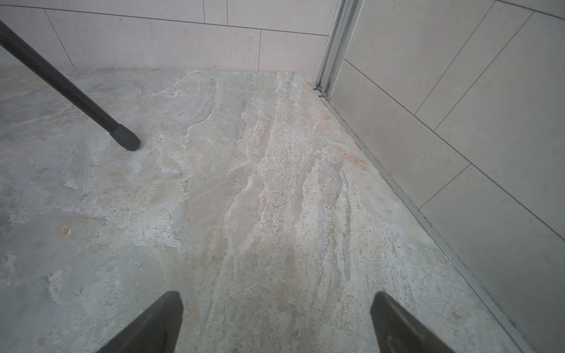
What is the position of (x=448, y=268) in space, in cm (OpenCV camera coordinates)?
(17.1, 7.7, 19.5)

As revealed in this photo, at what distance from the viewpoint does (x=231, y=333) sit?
0.138 meters

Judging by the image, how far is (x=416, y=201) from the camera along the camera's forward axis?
30.1 cm

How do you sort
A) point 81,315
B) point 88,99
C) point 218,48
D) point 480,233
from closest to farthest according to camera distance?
1. point 81,315
2. point 88,99
3. point 480,233
4. point 218,48

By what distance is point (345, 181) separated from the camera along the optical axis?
9.82 inches

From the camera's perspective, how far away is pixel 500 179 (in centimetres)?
20.7

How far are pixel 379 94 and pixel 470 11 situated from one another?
0.129 m

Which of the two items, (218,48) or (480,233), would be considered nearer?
(480,233)

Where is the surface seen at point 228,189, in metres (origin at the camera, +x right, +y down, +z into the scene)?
(-0.050, 0.005, 0.213)

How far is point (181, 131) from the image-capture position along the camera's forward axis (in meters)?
0.262

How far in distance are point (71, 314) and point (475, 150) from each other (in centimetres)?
39.4

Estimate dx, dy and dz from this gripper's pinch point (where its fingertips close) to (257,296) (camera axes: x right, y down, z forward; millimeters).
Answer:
(-15, 31, 60)

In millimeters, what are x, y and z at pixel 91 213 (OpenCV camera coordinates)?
(-165, 24, 178)

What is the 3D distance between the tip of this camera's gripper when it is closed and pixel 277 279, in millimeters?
73

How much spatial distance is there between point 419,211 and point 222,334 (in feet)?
1.002

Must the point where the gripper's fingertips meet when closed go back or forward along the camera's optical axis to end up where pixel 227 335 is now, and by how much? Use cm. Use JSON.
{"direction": "forward", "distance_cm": 4.2}

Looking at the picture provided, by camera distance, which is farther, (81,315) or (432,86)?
(432,86)

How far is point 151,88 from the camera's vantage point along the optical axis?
321 mm

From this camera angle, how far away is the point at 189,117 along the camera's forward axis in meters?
0.284

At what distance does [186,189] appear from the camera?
0.677 feet

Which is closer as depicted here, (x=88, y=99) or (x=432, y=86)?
(x=88, y=99)

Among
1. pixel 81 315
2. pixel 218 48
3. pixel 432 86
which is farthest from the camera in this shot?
pixel 218 48

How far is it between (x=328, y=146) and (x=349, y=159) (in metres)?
0.034

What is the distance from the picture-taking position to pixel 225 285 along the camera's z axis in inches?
6.16

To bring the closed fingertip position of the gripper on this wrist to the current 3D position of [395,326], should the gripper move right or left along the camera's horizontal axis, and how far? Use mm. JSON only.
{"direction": "right", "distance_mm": 45}

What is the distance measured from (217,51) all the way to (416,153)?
37.8 centimetres

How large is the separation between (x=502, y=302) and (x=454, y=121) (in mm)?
198
